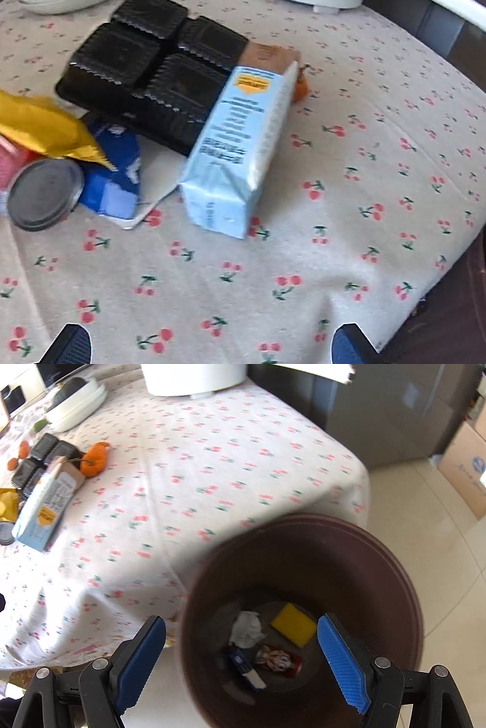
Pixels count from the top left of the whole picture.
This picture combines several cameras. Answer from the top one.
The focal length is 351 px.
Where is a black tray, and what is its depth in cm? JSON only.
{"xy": [156, 78], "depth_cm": 19.5}
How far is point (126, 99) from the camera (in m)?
0.195
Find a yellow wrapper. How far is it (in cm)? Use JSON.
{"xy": [24, 121], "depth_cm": 15.9}
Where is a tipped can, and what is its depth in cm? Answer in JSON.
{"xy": [23, 178], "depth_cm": 16.5}
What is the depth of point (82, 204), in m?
0.209
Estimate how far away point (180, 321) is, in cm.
17.8
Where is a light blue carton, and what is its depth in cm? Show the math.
Location: (241, 146)
Edges: (204, 125), (274, 149)
Size in the image = sqrt((274 - 204)^2 + (149 - 125)^2) = 74 px
Actual size ≈ 3.9 cm
Distance = focal length * actual size / size in the image = 351 * 3.9 / 74 = 18.5 cm
